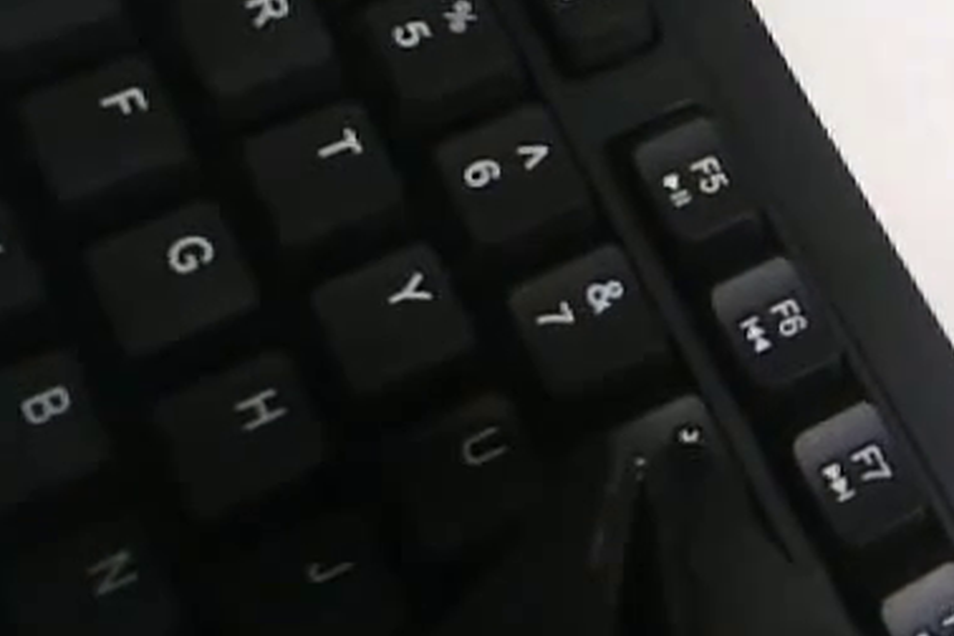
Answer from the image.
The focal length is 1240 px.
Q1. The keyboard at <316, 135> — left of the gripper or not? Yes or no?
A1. Yes.

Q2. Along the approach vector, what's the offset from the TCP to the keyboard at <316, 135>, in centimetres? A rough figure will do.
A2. 3 cm.

